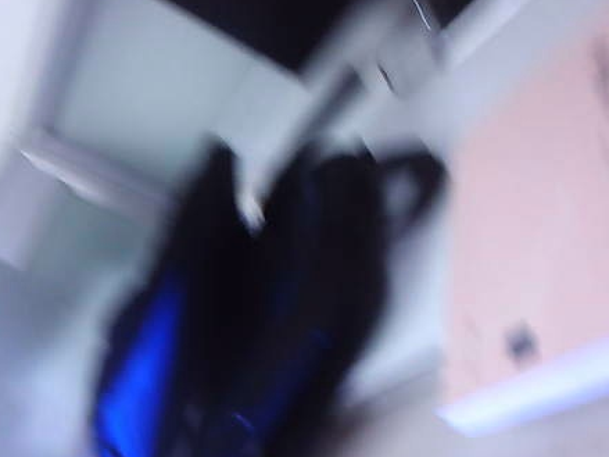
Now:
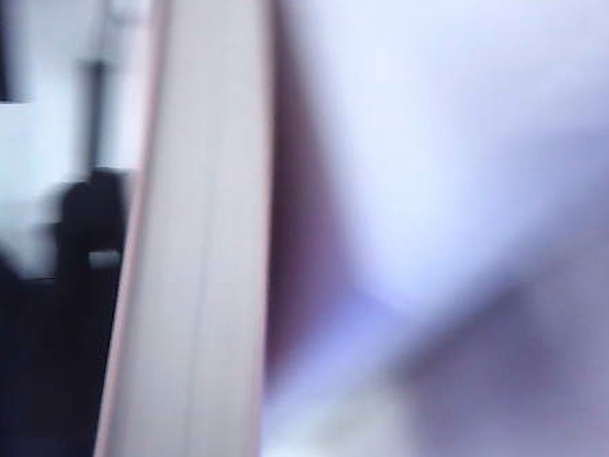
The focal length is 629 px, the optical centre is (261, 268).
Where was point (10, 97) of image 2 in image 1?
[298, 71]
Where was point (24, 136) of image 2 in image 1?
[258, 104]
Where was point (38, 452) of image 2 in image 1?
[320, 294]
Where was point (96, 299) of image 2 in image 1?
[369, 220]
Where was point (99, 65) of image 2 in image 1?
[350, 74]
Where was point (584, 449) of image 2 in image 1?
out of view
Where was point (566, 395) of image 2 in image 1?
out of view
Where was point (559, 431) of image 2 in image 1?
out of view
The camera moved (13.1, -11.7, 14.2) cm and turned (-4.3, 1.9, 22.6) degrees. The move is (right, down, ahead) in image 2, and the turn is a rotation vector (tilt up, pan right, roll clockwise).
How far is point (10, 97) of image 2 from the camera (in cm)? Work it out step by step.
In image 1: (298, 71)
Lens distortion: small
With the camera's turn undone = (298, 71) rotated by (4.3, -1.9, -22.6) degrees = (188, 24)
Parallax in x = 188 − 10 = 178 px
Pixels from centre = 188 − 261 = -73 px
Depth = (focal length × move right − pixels from centre × move ahead) / parallax = (629 × 13.1 − (-73) × 14.2) / 178 = (8239.9 − (-1036.6)) / 178 = 9276.5 / 178 = 52.1 cm
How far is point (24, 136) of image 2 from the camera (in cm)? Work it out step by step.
In image 1: (258, 104)
Lens distortion: small
With the camera's turn undone = (258, 104) rotated by (4.3, -1.9, -22.6) degrees = (164, 72)
Parallax in x = 164 − 24 = 140 px
Pixels from centre = 164 − 261 = -97 px
Depth = (focal length × move right − pixels from centre × move ahead) / parallax = (629 × 13.1 − (-97) × 14.2) / 140 = (8239.9 − (-1377.4)) / 140 = 9617.3 / 140 = 68.7 cm
